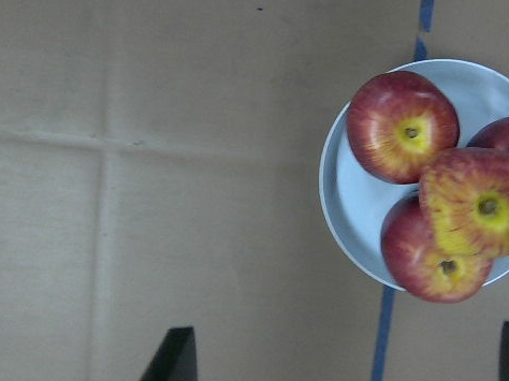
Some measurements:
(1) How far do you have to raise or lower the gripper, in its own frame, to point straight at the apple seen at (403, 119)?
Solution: up 2.6 in
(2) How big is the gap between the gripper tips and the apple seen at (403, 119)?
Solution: 7.4 in
